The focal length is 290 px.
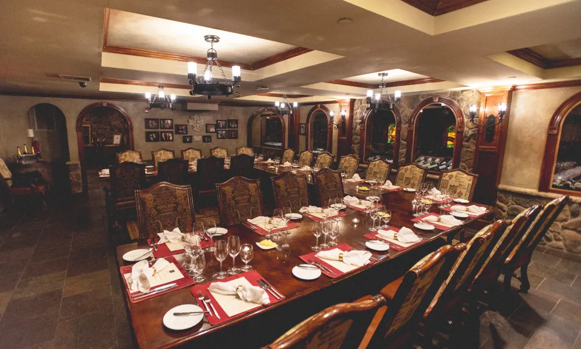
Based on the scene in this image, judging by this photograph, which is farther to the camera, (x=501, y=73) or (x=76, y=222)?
(x=76, y=222)

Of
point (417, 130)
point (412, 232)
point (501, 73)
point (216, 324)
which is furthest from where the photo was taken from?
point (417, 130)

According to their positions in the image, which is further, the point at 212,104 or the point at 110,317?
the point at 212,104

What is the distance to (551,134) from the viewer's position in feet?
14.6

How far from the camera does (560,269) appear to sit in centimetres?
384

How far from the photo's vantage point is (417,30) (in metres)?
2.27

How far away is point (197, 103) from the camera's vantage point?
9.54 meters

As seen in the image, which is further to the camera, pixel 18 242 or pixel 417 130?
pixel 417 130

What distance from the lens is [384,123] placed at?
7.79 meters

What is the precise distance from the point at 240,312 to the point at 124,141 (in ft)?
38.3

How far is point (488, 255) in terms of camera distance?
2102 mm

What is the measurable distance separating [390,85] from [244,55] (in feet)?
11.0

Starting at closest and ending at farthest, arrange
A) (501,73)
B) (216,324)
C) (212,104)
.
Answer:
(216,324) → (501,73) → (212,104)

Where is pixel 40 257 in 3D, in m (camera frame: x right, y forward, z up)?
(-3.25, 3.81, -1.08)

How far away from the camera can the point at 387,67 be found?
357cm

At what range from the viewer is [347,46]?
272cm

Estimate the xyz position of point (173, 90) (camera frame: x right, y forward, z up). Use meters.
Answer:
(-2.85, 7.12, 2.04)

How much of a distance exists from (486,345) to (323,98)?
6972 millimetres

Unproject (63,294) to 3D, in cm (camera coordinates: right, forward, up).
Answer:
(-235, 303, -123)

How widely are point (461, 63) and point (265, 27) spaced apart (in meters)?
2.38

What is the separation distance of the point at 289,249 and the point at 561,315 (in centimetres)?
286

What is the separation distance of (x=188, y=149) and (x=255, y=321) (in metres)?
6.49

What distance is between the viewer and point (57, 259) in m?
3.77
